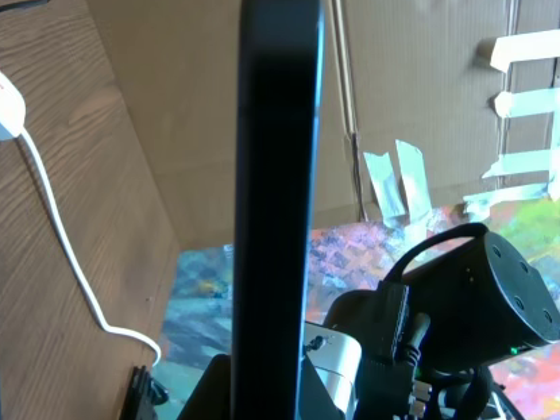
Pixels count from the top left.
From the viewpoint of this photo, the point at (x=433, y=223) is 1050 millimeters away.
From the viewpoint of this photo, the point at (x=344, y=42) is 830 millimeters away.
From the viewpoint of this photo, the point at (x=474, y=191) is 1012 millimeters away.
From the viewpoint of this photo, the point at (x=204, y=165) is 938 millimeters away.
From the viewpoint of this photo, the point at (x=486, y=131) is 941 millimeters away.
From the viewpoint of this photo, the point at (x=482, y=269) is 210 millimeters away.
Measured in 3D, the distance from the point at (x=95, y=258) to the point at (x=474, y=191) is 810 millimeters.
